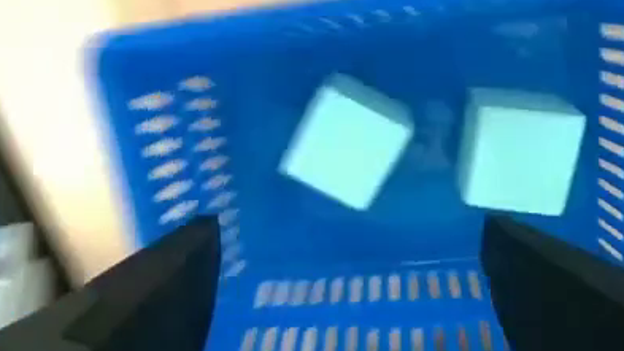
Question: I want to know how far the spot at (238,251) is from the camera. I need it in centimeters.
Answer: 21.9 centimeters

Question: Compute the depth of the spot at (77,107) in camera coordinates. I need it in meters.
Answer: 0.215 meters

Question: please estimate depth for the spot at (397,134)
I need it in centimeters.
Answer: 16.8 centimeters

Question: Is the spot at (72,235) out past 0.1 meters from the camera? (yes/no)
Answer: yes

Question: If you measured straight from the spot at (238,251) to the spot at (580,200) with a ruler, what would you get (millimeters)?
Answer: 136 millimeters

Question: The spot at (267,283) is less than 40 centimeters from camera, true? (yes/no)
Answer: yes

